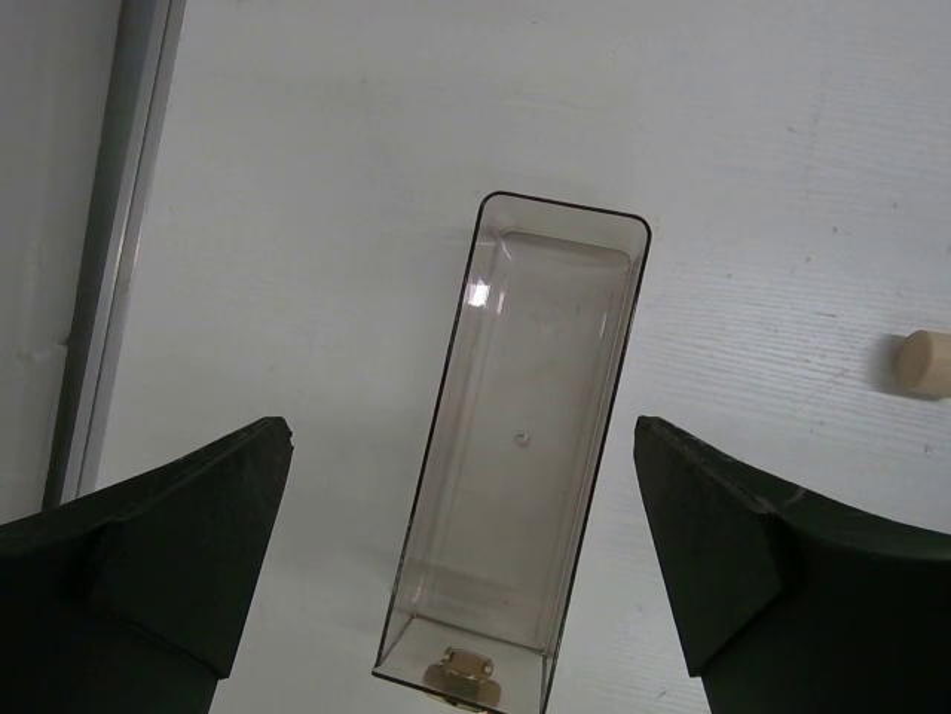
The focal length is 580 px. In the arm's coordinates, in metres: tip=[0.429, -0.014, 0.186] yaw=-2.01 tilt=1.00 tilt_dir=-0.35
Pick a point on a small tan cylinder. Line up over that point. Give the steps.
Small tan cylinder: pixel (923, 365)
Where the gripper would land: (514, 425)
Gap right in the picture: about 0.192 m
Gap up in the picture: about 0.026 m
Picture right, in the arm's axes = (cos(yaw), sin(yaw)) = (cos(-2.01), sin(-2.01)) = (-0.425, -0.905)
Picture up, in the arm's axes = (-sin(yaw), cos(yaw)) = (0.905, -0.425)
Move = gap right * picture right + gap up * picture up = 0.192 * (-0.425, -0.905) + 0.026 * (0.905, -0.425) = (-0.058, -0.185) m
New position = tip + move = (0.429, -0.014) + (-0.058, -0.185) = (0.371, -0.199) m
Distance to move = sqrt((-0.058)^2 + (-0.185)^2) = 0.194 m
Lined up before moving (within 0.02 m)? 0.194 >= 0.02, so no
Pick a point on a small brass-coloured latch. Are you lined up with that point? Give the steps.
Small brass-coloured latch: pixel (461, 676)
Where the gripper would land: (514, 425)
Gap right in the picture: about -0.024 m
Gap up in the picture: about -0.120 m
Picture right, in the arm's axes = (cos(yaw), sin(yaw)) = (cos(-2.01), sin(-2.01)) = (-0.425, -0.905)
Picture up, in the arm's axes = (-sin(yaw), cos(yaw)) = (0.905, -0.425)
Move = gap right * picture right + gap up * picture up = -0.024 * (-0.425, -0.905) + (-0.120) * (0.905, -0.425) = (-0.098, 0.073) m
New position = tip + move = (0.429, -0.014) + (-0.098, 0.073) = (0.331, 0.059) m
Distance to move = sqrt((-0.098)^2 + 0.073^2) = 0.122 m
Lined up (within 0.02 m)? 0.122 >= 0.02, so no
